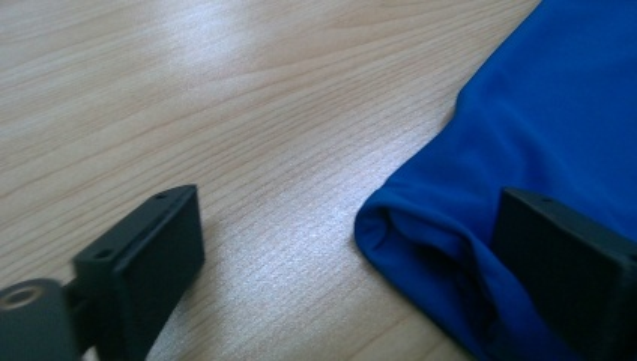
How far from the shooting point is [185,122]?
12.2 centimetres

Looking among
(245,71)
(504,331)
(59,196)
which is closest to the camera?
(504,331)

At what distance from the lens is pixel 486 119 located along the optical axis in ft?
0.359

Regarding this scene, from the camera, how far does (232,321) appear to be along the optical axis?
90 mm

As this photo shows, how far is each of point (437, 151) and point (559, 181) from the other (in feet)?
0.125

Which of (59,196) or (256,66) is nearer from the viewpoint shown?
(59,196)

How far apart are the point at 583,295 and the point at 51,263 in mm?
135

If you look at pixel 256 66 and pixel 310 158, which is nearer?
pixel 310 158

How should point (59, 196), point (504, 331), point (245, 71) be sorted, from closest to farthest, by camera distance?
point (504, 331) < point (59, 196) < point (245, 71)

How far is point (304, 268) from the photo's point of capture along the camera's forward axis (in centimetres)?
9.8

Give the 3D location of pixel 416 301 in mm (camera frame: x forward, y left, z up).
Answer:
(92, -28, -34)

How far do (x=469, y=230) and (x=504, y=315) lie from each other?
0.023 meters

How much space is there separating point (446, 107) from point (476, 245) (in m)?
0.067

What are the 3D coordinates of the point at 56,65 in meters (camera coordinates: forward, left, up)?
(0.134, 0.109, 0.048)

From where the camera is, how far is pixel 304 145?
0.120 metres

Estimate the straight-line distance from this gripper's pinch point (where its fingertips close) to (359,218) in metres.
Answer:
0.021

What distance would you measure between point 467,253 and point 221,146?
87 millimetres

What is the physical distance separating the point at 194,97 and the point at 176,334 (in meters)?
0.086

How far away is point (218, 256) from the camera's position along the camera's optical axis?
0.324ft

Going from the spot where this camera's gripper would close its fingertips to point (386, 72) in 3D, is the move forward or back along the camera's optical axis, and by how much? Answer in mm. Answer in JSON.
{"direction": "forward", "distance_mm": 25}

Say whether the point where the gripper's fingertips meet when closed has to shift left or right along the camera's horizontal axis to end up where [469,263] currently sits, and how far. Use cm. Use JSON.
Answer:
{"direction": "right", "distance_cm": 3.0}

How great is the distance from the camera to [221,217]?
10.5cm

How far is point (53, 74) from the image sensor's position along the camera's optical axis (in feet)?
0.432

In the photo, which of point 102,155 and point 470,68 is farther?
point 470,68

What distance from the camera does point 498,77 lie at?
0.125 metres

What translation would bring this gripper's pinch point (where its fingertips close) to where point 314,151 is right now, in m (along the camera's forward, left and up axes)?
(0.005, 0.011, 0.018)

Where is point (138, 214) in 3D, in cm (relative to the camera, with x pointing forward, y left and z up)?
(7.1, 3.9, -0.7)
